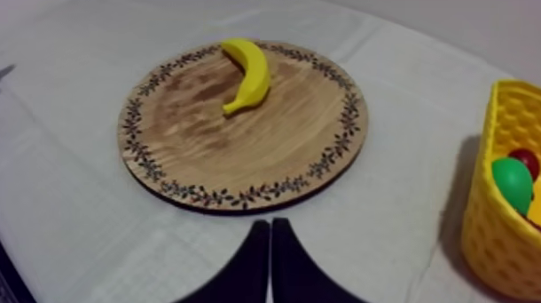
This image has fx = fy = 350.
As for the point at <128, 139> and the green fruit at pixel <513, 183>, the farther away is the point at <128, 139>.
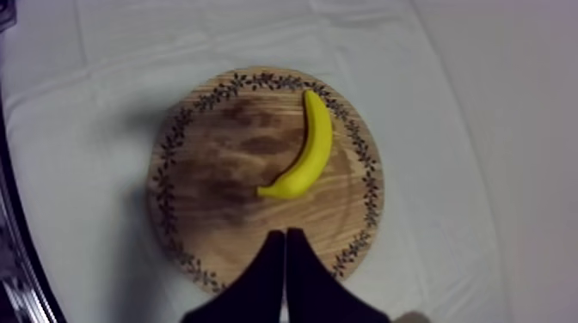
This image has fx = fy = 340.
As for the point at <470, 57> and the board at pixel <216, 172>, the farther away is the point at <470, 57>.
